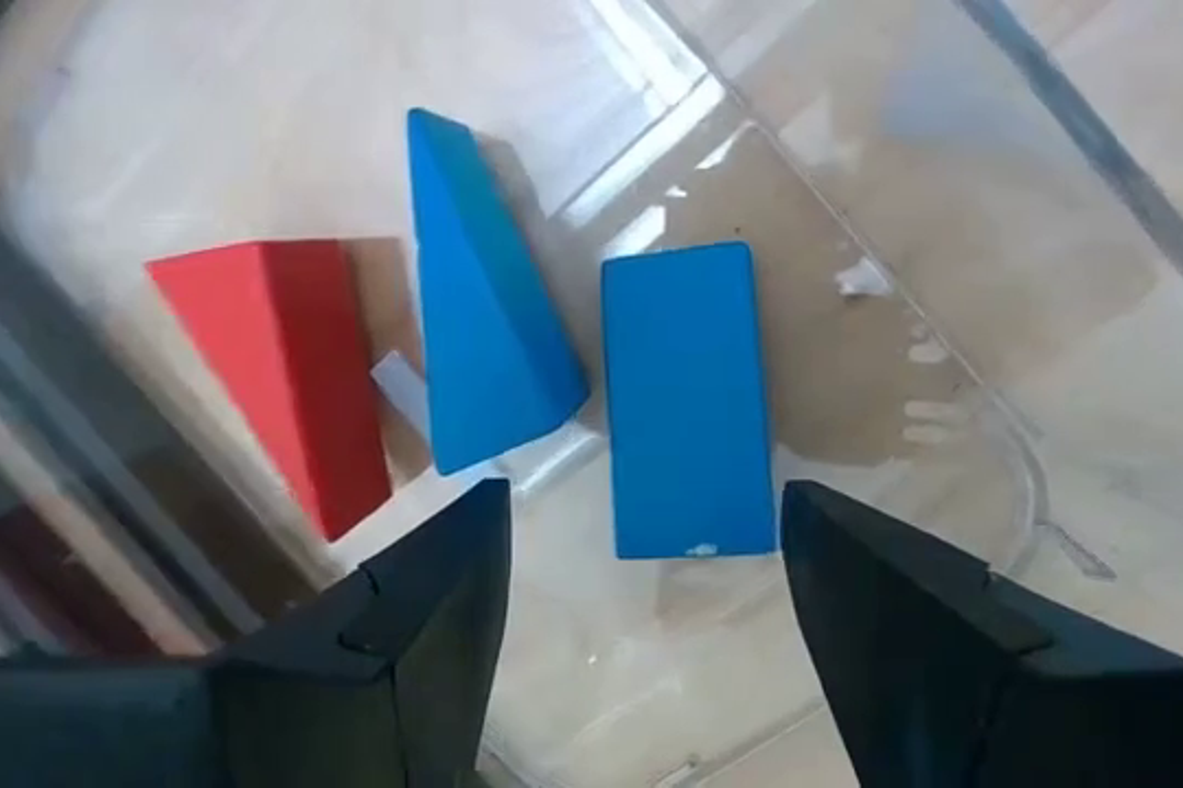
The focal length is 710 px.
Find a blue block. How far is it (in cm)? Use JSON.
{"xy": [688, 406], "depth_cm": 13.2}
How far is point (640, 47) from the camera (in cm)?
13.8
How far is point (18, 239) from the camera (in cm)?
17.7
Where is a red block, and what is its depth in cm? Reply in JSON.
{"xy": [263, 303], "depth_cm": 13.2}
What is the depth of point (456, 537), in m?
0.084
